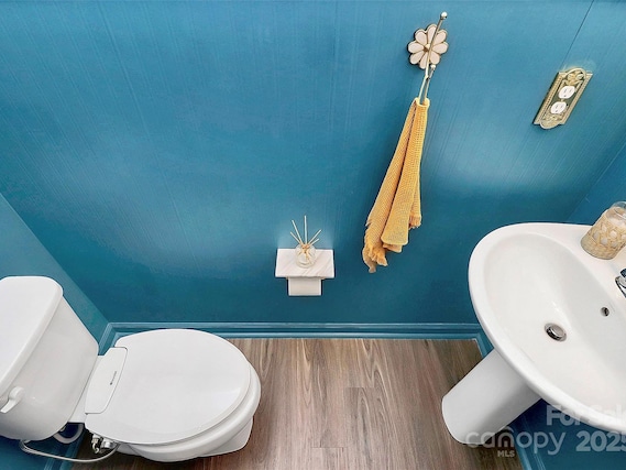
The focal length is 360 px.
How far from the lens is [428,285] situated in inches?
56.6

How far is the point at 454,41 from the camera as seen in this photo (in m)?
0.82

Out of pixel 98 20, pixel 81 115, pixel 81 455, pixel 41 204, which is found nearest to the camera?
pixel 98 20

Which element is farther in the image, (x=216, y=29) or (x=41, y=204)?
(x=41, y=204)

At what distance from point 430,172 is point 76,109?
98 centimetres

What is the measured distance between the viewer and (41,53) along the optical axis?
837 millimetres

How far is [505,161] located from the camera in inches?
41.8

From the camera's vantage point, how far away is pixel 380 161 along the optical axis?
105 centimetres

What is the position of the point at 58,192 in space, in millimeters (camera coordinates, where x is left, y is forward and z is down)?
(782, 1105, -132)

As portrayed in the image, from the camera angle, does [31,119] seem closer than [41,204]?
Yes

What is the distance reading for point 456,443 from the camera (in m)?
1.37

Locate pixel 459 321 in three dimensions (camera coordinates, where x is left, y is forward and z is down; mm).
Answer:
(-646, 1614, 385)

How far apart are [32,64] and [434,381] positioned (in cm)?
170

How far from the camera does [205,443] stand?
101cm

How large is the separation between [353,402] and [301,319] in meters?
0.39

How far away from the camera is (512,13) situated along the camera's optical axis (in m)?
0.79

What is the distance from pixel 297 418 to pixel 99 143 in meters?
1.19

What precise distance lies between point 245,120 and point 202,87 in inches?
5.1

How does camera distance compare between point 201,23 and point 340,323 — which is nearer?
point 201,23

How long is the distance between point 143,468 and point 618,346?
4.98 feet

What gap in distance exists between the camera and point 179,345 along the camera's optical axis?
115cm

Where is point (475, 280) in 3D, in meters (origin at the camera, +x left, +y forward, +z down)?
(-0.40, 0.90, 0.11)

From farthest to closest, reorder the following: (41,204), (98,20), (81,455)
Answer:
(81,455) → (41,204) → (98,20)
